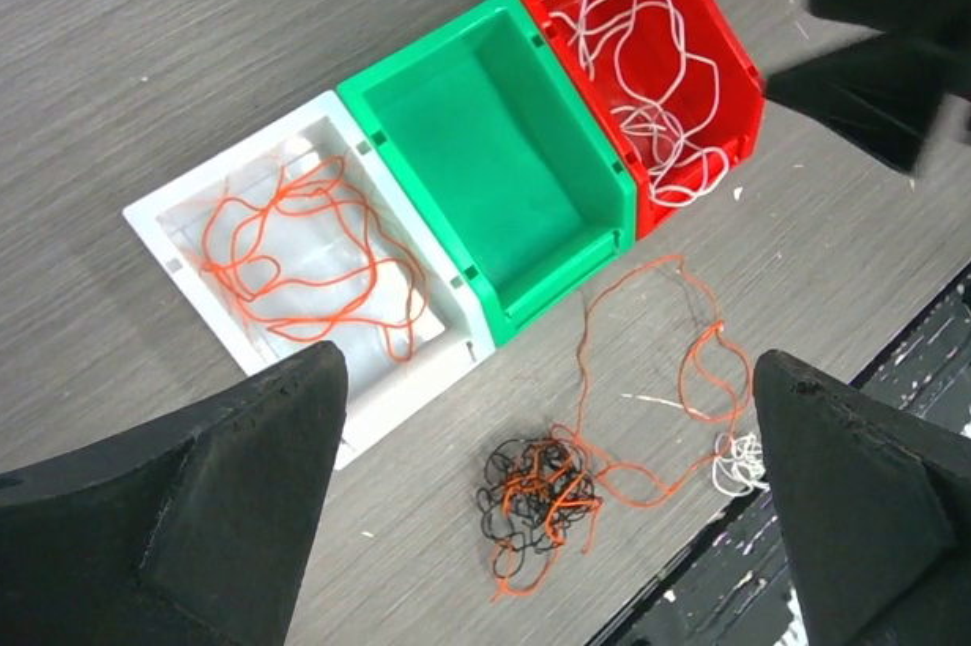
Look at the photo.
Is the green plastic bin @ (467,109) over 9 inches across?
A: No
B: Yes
A
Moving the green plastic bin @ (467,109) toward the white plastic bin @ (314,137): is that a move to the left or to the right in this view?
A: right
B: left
B
